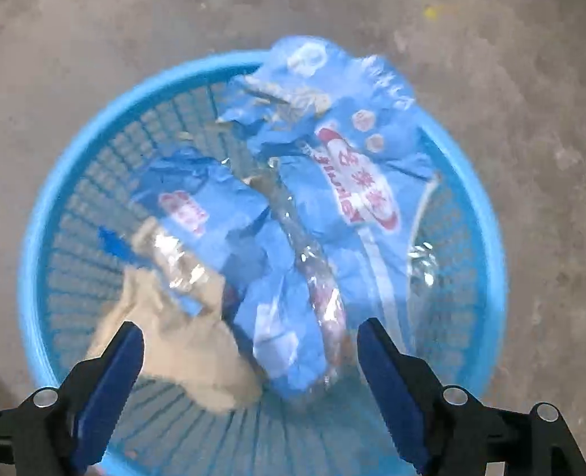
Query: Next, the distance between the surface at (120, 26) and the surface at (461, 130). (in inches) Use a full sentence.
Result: The actual distance between the surface at (120, 26) and the surface at (461, 130) is close to 17.8 inches.
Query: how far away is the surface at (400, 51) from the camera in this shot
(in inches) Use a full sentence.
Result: The surface at (400, 51) lies at roughly 14.8 inches from the camera.
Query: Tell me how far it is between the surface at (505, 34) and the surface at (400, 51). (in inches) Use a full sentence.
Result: The actual distance between the surface at (505, 34) and the surface at (400, 51) is close to 8.9 inches.
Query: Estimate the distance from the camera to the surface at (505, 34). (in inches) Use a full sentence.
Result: Along the camera's viewing axis, the surface at (505, 34) is 16.0 inches out.
